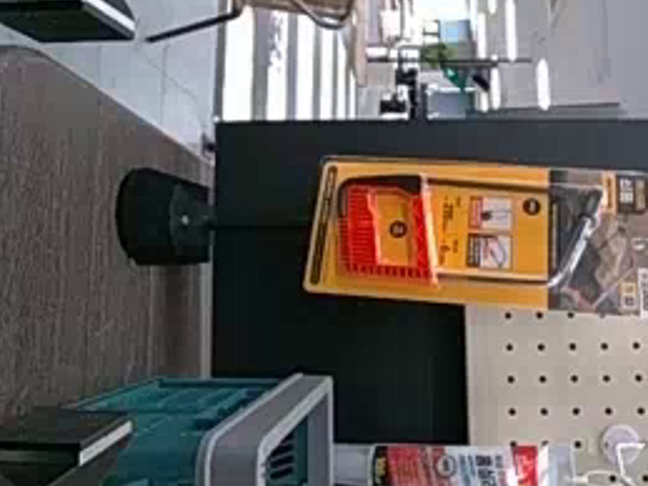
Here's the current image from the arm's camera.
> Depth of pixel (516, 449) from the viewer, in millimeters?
approx. 409 millimeters
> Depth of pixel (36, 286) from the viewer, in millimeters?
approx. 340 millimeters
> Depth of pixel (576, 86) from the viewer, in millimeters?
approx. 3171 millimeters
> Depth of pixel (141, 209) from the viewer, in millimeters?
approx. 442 millimeters
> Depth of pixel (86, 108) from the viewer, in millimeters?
approx. 389 millimeters
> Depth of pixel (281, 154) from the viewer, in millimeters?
approx. 584 millimeters
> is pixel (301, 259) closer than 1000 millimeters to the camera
yes
